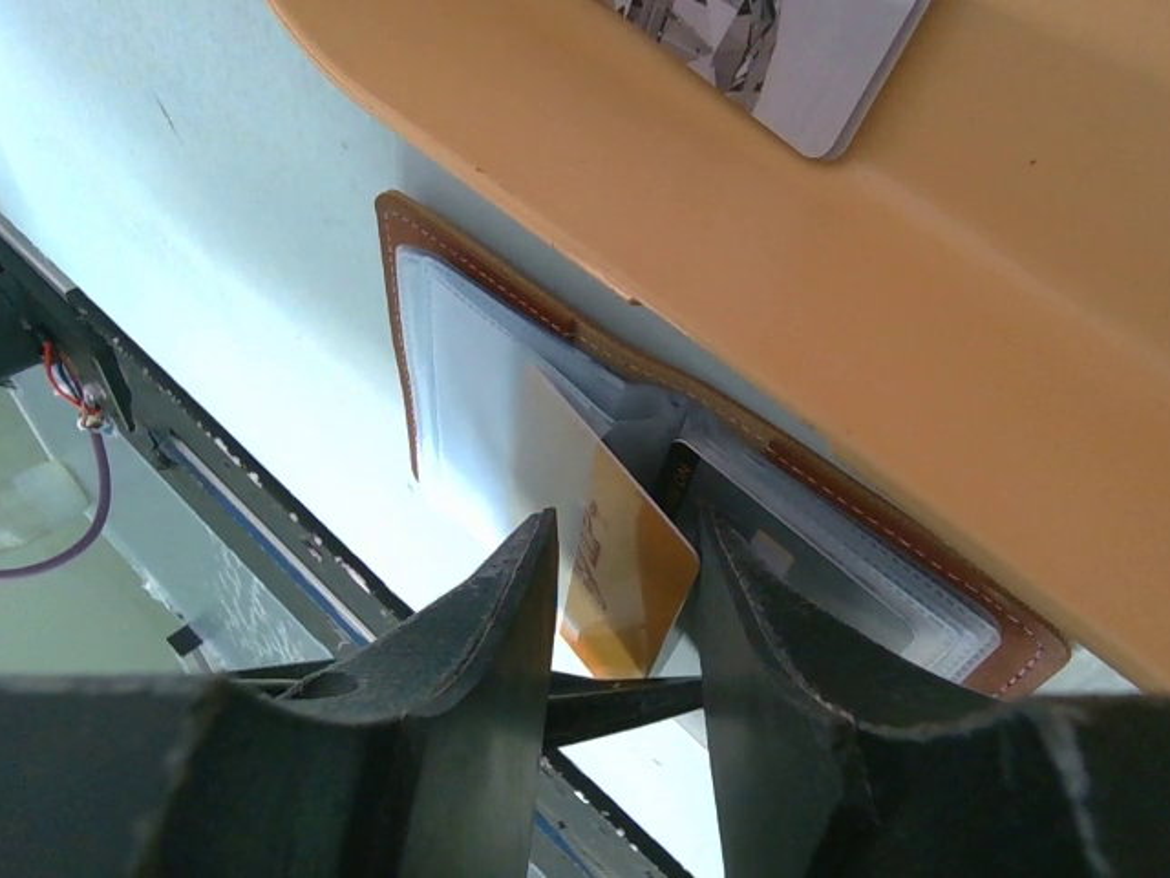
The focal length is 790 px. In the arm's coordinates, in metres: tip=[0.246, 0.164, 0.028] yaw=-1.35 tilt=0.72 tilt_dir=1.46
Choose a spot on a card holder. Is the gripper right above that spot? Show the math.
Card holder: pixel (635, 397)
Going straight down, the gripper lands at: (625, 528)
Error right in the picture: about -0.006 m
Error up in the picture: about 0.022 m
Picture right, in the arm's axes = (cos(yaw), sin(yaw)) = (cos(-1.35), sin(-1.35)) = (0.219, -0.976)
Picture up, in the arm's axes = (-sin(yaw), cos(yaw)) = (0.976, 0.219)
Move = error right * picture right + error up * picture up = -0.006 * (0.219, -0.976) + 0.022 * (0.976, 0.219) = (0.020, 0.011) m
Target = tip + move = (0.246, 0.164) + (0.020, 0.011) = (0.266, 0.175) m
Length of the move = sqrt(0.020^2 + 0.011^2) = 0.023 m
Lined up (within 0.02 m)? 0.023 >= 0.02, so no
